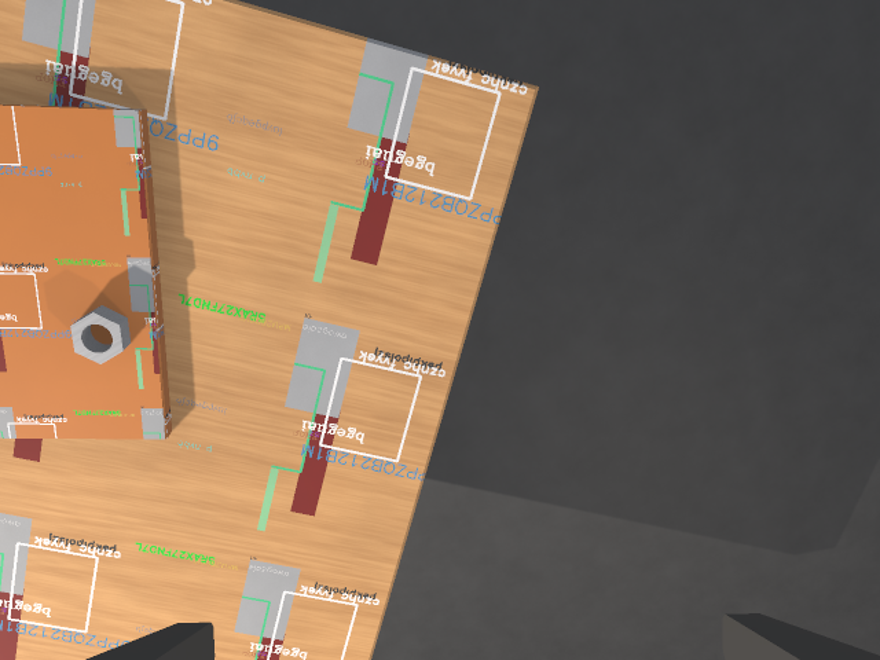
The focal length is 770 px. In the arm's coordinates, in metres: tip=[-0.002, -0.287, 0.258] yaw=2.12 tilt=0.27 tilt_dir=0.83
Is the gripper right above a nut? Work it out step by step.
Nut: pixel (91, 344)
Spot straight below the gripper: (415, 256)
Gap right in the picture ≈ -0.180 m
Gap up in the picture ≈ -0.037 m
Picture right, in the arm's axes = (cos(yaw), sin(yaw)) = (cos(2.12), sin(2.12)) = (-0.522, 0.853)
Picture up, in the arm's axes = (-sin(yaw), cos(yaw)) = (-0.853, -0.522)
Move = gap right × picture right + gap up × picture up = -0.180 × (-0.522, 0.853) + (-0.037) × (-0.853, -0.522) = (0.126, -0.134) m
New position = tip + move = (-0.002, -0.287) + (0.126, -0.134) = (0.124, -0.421) m
Length of the move = √(0.126² + (-0.134)²) = 0.184 m
Lined up (within 0.02 m)? 0.184 ≥ 0.02, so no
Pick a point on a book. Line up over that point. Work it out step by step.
Book: pixel (74, 270)
Spot straight below the gripper: (415, 256)
Gap right in the picture ≈ -0.184 m
Gap up in the picture ≈ 0.005 m
Picture right, in the arm's axes = (cos(yaw), sin(yaw)) = (cos(2.12), sin(2.12)) = (-0.522, 0.853)
Picture up, in the arm's axes = (-sin(yaw), cos(yaw)) = (-0.853, -0.522)
Move = gap right × picture right + gap up × picture up = -0.184 × (-0.522, 0.853) + 0.005 × (-0.853, -0.522) = (0.092, -0.160) m
New position = tip + move = (-0.002, -0.287) + (0.092, -0.160) = (0.090, -0.447) m
Length of the move = √(0.092² + (-0.160)²) = 0.185 m
Lined up before moving (within 0.02 m)? 0.185 ≥ 0.02, so no
